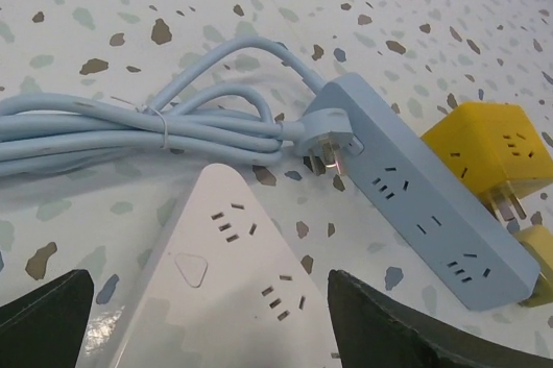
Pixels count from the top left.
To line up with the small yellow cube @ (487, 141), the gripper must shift right.
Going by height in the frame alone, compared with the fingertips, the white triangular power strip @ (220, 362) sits lower.
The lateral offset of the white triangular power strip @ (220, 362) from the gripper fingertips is 0.4 cm to the right.
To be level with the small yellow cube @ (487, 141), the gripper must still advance 11.7 cm.
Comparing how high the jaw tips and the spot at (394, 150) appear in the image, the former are lower.
